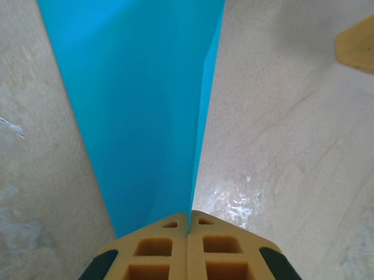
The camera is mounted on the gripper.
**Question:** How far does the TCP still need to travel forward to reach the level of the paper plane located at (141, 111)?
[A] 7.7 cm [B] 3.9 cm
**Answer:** B

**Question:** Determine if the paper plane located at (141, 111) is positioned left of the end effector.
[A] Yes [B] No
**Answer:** A

